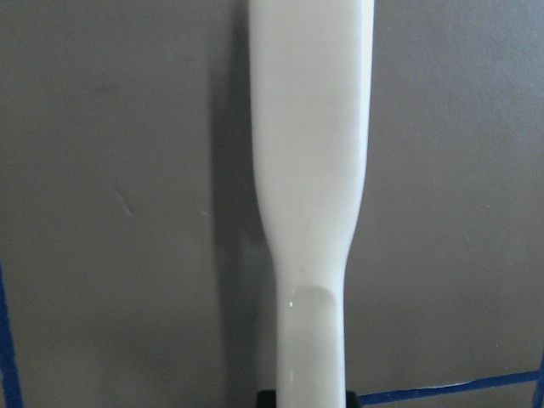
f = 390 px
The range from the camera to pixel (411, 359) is 304 millimeters.
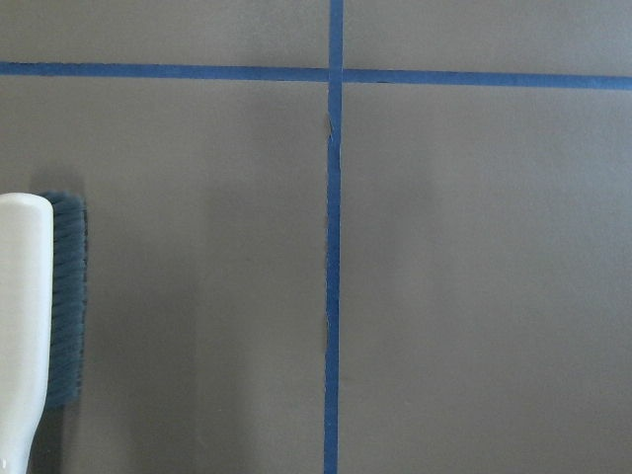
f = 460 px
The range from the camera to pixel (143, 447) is 331 millimeters.
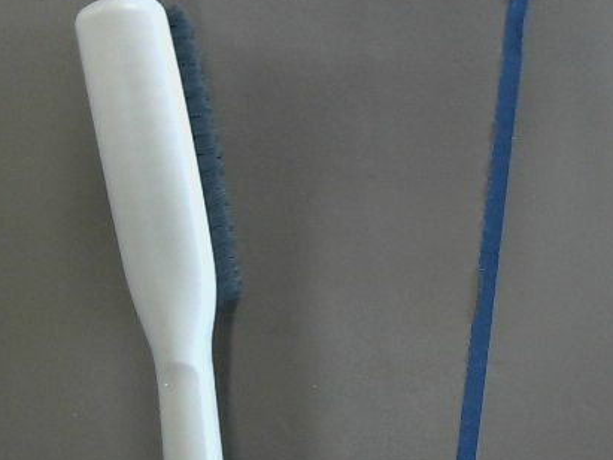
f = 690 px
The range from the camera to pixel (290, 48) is 342 millimeters.
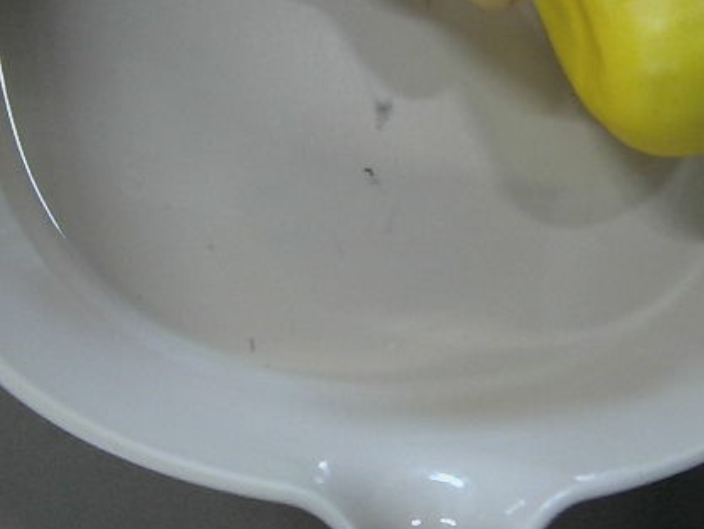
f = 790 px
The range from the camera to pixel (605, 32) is 169 millimeters.
